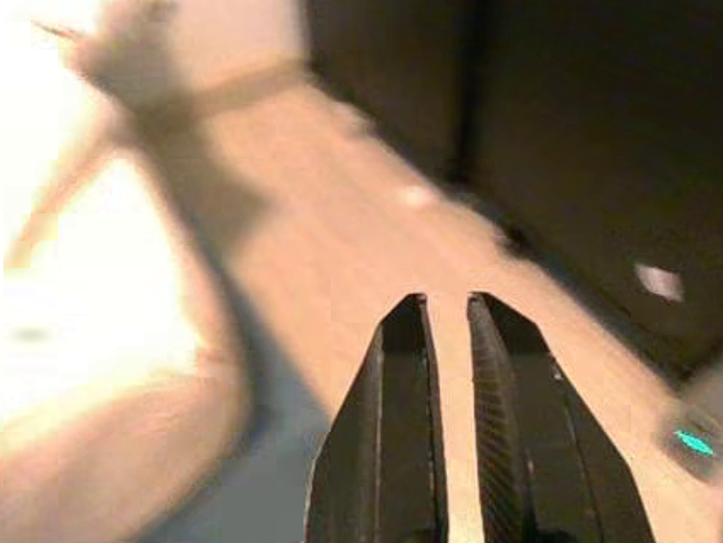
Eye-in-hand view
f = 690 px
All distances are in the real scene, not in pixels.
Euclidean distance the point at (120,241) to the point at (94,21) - 10 inches
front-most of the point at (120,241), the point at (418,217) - the point at (120,241)
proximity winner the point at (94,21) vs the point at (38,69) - the point at (38,69)
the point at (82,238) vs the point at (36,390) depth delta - 3 inches
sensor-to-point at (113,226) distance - 19 inches
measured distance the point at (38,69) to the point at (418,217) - 28 inches
